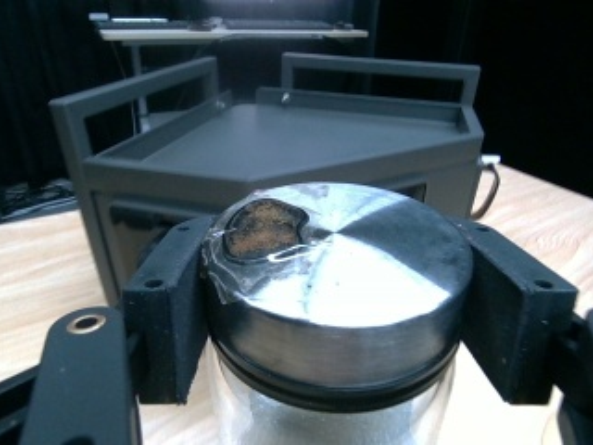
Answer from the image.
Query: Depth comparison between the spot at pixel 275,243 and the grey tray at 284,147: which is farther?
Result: It's the grey tray at 284,147.
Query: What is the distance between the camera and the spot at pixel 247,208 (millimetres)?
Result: 96 millimetres, roughly.
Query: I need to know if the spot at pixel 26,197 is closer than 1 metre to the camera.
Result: no
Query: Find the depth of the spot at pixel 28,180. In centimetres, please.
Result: About 200.9 centimetres from the camera.
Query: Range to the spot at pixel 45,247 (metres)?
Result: The spot at pixel 45,247 sits about 0.363 metres away.
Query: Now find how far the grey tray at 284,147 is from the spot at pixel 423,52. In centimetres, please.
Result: Best guess: 132.1 centimetres.
